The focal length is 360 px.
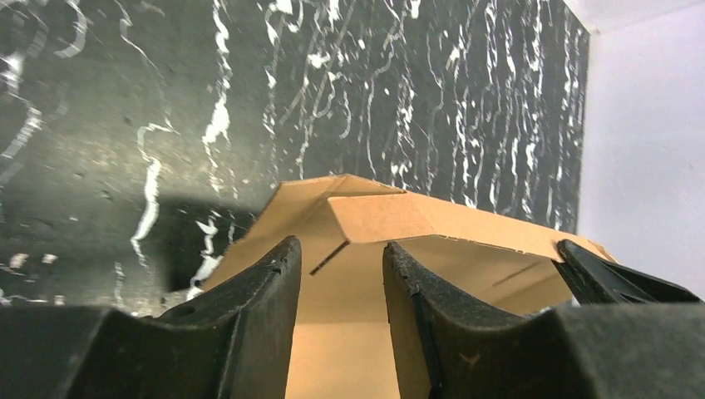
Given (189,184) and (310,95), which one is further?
(310,95)

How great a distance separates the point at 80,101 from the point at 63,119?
0.041 ft

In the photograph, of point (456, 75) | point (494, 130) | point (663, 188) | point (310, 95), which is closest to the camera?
point (310, 95)

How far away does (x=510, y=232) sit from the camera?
0.20 m

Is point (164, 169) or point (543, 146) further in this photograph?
point (543, 146)

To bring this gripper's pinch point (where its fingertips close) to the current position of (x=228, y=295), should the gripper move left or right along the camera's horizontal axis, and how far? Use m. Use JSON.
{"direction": "left", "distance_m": 0.026}

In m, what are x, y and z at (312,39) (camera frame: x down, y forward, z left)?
(-0.129, 0.284, 0.027)

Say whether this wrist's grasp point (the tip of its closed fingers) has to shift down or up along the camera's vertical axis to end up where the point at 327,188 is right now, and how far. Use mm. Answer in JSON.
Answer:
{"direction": "up", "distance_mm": 24}

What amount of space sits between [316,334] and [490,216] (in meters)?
0.17

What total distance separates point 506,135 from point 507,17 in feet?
0.54

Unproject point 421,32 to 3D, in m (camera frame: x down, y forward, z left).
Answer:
(-0.177, 0.372, -0.078)

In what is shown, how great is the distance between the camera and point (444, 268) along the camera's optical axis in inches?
9.99

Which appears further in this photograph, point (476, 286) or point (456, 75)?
point (456, 75)

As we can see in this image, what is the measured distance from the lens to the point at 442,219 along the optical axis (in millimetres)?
174

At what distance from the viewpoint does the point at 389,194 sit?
16.5 cm

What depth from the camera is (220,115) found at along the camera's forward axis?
0.24 meters

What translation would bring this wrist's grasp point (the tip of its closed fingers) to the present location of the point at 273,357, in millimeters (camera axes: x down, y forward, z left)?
(25, -50, 18)

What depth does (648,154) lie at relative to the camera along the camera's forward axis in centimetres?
66.3

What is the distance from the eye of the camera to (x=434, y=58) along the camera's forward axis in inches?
15.26

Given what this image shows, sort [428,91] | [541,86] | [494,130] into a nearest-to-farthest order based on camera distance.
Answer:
[428,91] < [494,130] < [541,86]

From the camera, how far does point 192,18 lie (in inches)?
8.84

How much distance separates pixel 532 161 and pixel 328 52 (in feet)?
1.33

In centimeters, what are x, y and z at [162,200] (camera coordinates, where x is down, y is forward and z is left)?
(-0.1, 21.7, 11.1)

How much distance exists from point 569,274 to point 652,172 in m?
0.63

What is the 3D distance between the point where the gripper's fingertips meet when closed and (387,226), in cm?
2.2

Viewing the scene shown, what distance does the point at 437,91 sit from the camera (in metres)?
0.39

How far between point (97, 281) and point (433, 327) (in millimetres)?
201
